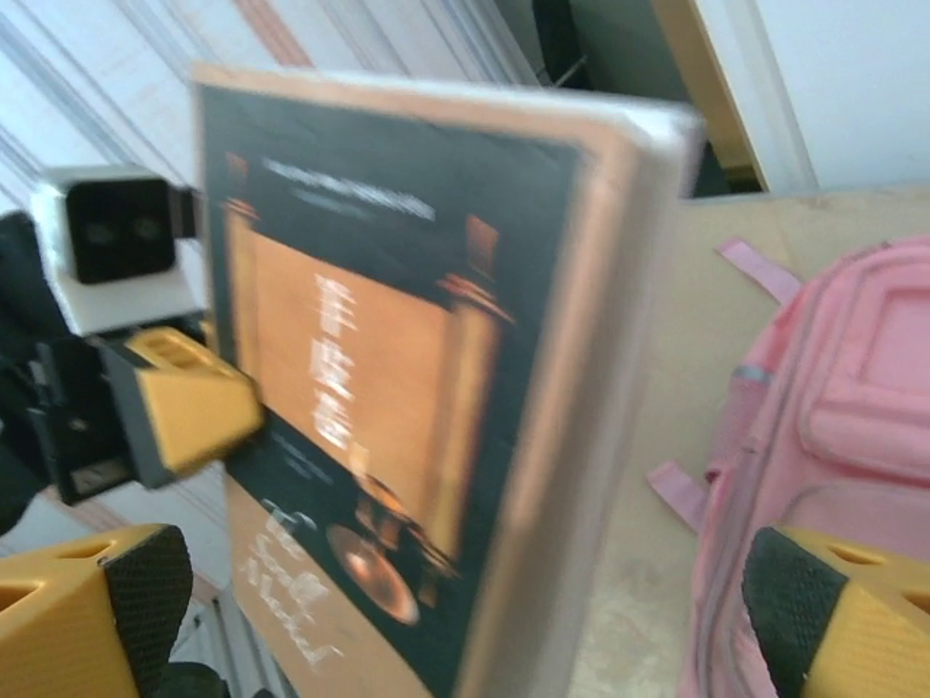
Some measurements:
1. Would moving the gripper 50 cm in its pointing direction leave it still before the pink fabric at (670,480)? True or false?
false
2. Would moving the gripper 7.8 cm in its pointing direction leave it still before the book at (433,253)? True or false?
false
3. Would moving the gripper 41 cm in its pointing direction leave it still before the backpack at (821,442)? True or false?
false
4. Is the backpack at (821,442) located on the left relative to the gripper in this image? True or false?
false
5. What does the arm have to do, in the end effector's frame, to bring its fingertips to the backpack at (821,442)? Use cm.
20.6 cm to the right / 12.2 cm down / 20.4 cm forward
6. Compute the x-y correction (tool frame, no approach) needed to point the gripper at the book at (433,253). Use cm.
0.7 cm to the left / 4.2 cm up
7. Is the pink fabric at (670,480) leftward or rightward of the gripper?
right
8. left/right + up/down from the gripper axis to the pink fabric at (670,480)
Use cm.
16.1 cm to the right / 22.2 cm down
